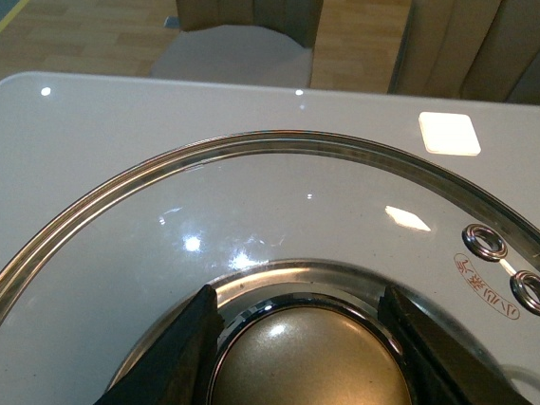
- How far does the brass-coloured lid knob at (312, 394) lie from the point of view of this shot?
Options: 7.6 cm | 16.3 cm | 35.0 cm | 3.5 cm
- 7.6 cm
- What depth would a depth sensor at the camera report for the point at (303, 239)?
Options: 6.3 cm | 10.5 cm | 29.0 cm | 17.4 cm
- 17.4 cm
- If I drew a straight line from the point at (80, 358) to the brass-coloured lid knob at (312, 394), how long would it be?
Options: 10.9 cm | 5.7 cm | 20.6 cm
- 10.9 cm
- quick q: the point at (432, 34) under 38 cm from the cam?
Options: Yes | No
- No
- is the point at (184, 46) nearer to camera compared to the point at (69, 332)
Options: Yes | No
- No
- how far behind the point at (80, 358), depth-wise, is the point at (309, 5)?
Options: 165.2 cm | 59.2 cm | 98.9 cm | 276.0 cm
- 98.9 cm
